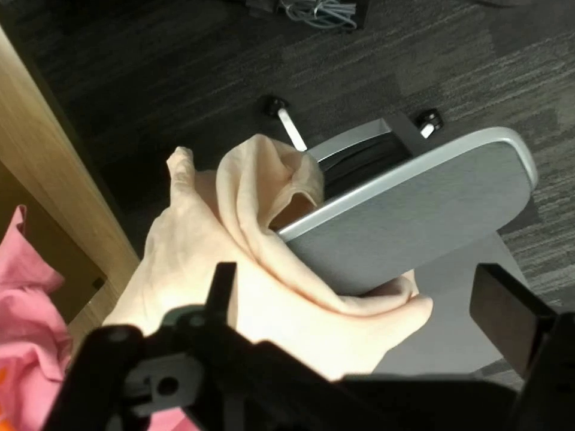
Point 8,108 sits 58.7 centimeters from the camera.
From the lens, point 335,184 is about 77.8 centimeters away.
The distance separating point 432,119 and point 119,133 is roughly 93.3 centimeters.
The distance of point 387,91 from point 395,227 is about 112.5 centimeters.
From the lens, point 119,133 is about 134.5 centimeters away.
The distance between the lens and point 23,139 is 60.1 centimeters.
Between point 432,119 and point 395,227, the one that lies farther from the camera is point 432,119.
